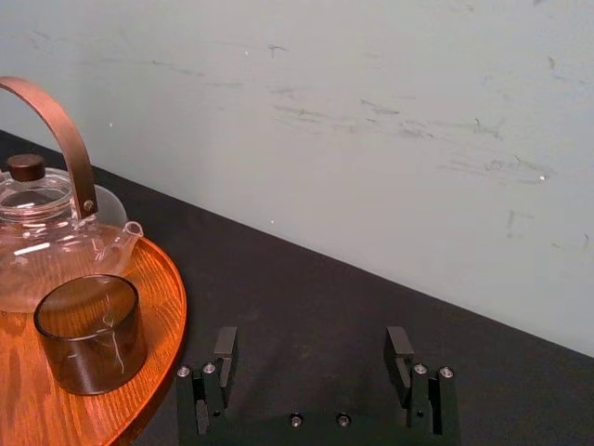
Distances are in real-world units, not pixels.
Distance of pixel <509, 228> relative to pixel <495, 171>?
Approximately 5.8 centimetres
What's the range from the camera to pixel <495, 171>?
Approximately 33.0 centimetres
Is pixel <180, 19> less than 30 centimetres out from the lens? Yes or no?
No
